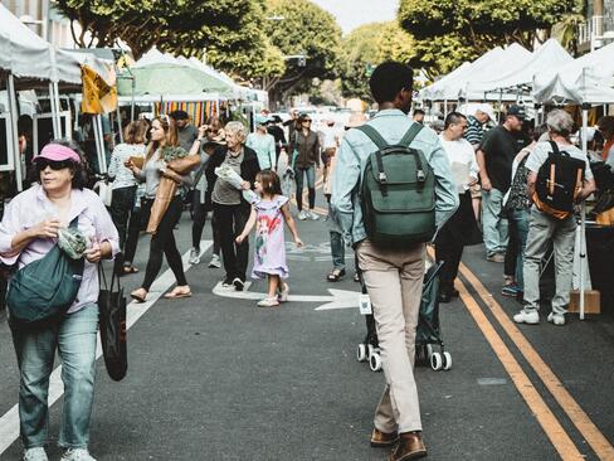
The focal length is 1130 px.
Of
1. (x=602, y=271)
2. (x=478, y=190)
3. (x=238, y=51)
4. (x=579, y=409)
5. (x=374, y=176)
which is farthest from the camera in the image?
(x=238, y=51)

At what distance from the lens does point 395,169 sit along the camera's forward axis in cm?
549

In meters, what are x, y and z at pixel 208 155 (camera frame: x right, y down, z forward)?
(-1.16, -0.88, 13.34)

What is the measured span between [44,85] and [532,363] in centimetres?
989

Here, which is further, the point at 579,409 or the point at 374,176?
the point at 579,409

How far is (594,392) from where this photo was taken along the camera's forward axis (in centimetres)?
719

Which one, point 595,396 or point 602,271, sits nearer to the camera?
point 595,396

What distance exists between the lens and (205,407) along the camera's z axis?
682cm

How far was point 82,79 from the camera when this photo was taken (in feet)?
45.6

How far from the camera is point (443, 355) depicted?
25.8 ft

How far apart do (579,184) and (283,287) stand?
10.3 ft

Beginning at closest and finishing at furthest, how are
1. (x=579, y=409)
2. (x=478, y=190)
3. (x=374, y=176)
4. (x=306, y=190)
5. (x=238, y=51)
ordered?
(x=374, y=176) → (x=579, y=409) → (x=478, y=190) → (x=306, y=190) → (x=238, y=51)

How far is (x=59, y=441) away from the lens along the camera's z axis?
5.59m

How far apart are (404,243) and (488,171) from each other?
778 cm

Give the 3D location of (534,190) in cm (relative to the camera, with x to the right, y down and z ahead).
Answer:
(190, -33, 941)

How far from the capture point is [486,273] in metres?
12.9

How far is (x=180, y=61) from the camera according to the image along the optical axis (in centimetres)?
2369

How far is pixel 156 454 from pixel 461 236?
18.8 feet

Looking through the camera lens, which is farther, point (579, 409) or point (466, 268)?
point (466, 268)

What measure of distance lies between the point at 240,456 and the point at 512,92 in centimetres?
2005

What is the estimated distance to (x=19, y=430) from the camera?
6118mm

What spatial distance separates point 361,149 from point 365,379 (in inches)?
93.7

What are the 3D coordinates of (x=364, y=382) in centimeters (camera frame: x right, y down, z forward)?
(38, 100, 748)
